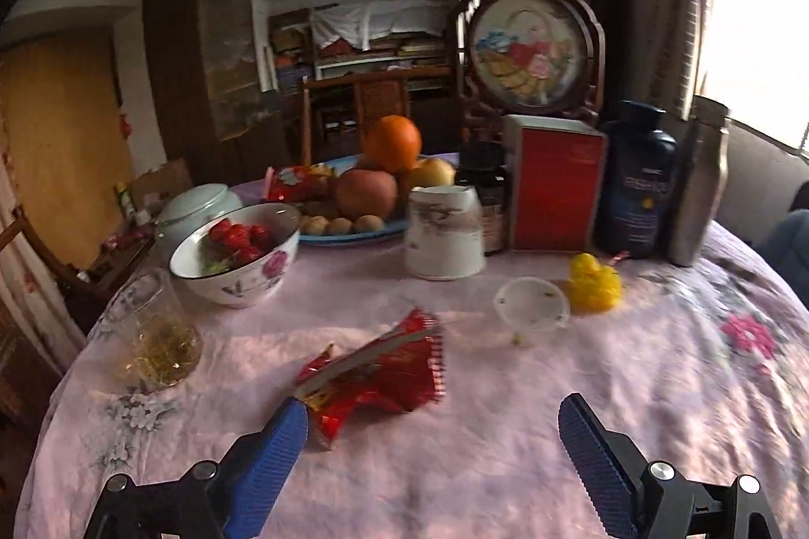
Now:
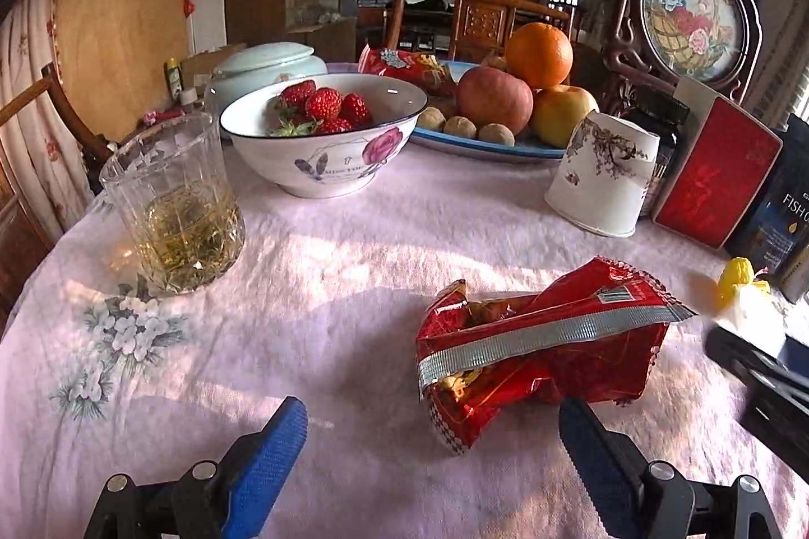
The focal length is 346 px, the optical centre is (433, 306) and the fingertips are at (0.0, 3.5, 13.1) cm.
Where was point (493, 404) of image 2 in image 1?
[337, 411]
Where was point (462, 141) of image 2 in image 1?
[339, 239]
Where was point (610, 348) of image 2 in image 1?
[411, 366]
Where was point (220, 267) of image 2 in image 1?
[190, 365]
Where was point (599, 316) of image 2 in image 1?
[378, 348]
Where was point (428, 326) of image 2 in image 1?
[301, 375]
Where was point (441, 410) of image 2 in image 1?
[313, 421]
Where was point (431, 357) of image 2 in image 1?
[297, 390]
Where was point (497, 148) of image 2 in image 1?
[366, 236]
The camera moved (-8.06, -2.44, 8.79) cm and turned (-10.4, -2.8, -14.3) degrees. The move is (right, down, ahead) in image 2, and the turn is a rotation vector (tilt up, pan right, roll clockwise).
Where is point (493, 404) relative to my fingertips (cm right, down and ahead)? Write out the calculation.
In image 1: (337, 411)
Lens distortion: too large to triangulate
Estimated depth ≈ 12.3 cm
Right of the camera = (x − centre x) × depth / focal length = (493 − 433) × 12.3 / 346 = 2.1 cm
Down from the camera = (y − centre y) × depth / focal length = (404 − 306) × 12.3 / 346 = 3.5 cm
From the fingertips = (right, down, depth) − fingertips = (2.1, 3.5, 12.3) − (0.0, 3.5, 13.1) = (2.1, 0.0, -0.8) cm
Is that point where the fingertips would close? maybe
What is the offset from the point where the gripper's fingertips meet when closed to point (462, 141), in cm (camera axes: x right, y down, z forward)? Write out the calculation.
In image 1: (339, 239)
Lens distortion: too large to triangulate
Estimated depth ≈ 26.7 cm
Right of the camera ≈ 2.4 cm
Down from the camera ≈ -13.8 cm
From the fingertips = (right, down, depth) − fingertips = (2.4, -13.8, 26.7) − (0.0, 3.5, 13.1) = (2.4, -17.3, 13.6) cm
Is that point where the fingertips would close? no
